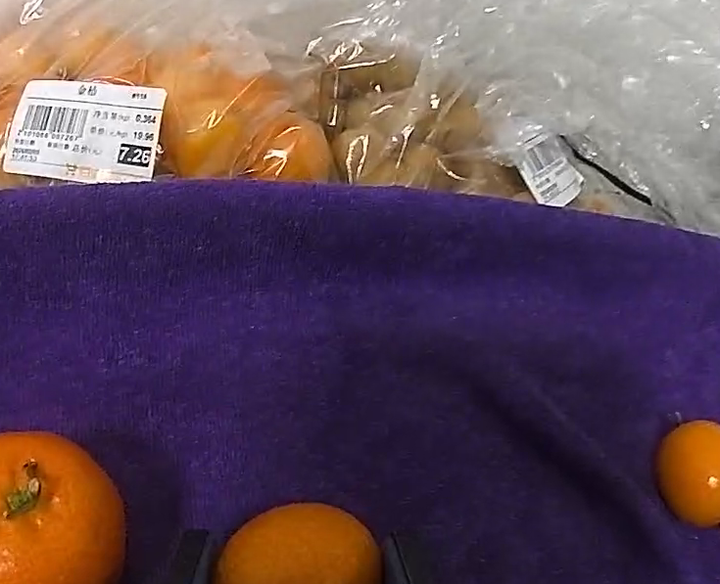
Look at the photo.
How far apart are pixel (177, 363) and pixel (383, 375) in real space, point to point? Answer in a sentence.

The distance of pixel (177, 363) from pixel (383, 375) is about 5.9 cm.

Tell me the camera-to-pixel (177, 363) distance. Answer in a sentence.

The estimated depth of pixel (177, 363) from the camera is 15.7 cm.

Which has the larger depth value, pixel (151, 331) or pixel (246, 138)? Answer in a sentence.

Between pixel (246, 138) and pixel (151, 331), the one that lies farther from the camera is pixel (246, 138).

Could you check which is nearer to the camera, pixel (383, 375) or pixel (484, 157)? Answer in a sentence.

Between pixel (383, 375) and pixel (484, 157), the one closer to the camera is pixel (383, 375).

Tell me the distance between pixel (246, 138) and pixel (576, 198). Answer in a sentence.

The straight-line distance between pixel (246, 138) and pixel (576, 198) is 13.2 cm.

